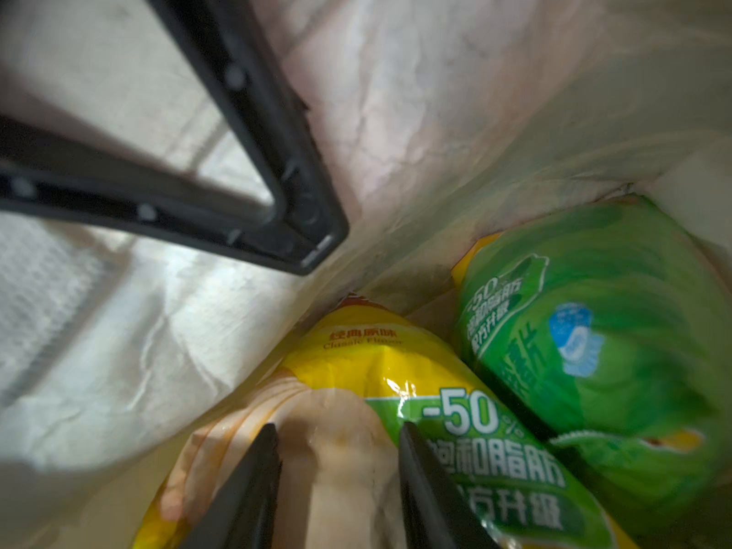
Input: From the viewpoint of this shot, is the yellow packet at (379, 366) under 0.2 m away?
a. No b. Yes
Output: b
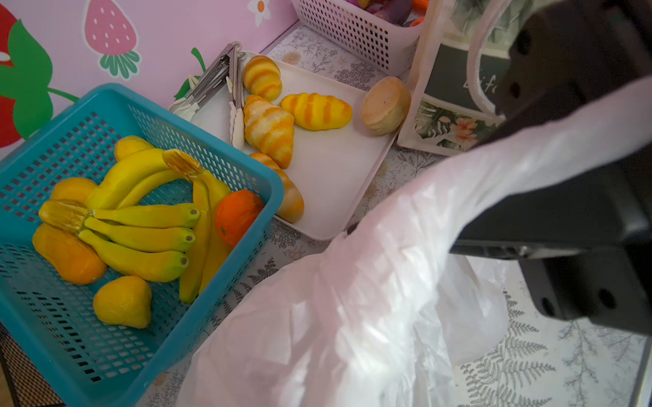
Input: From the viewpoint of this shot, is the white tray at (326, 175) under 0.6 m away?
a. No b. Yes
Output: b
